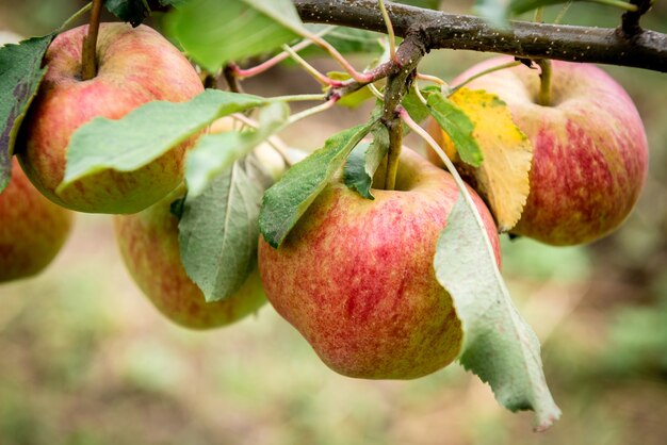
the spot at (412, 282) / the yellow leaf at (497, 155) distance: 2.3 inches.
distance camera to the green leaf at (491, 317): 13.1 inches.
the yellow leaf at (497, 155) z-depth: 15.0 inches.
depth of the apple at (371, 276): 14.1 inches.
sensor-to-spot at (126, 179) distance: 13.7 inches.
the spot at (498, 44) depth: 14.4 inches.
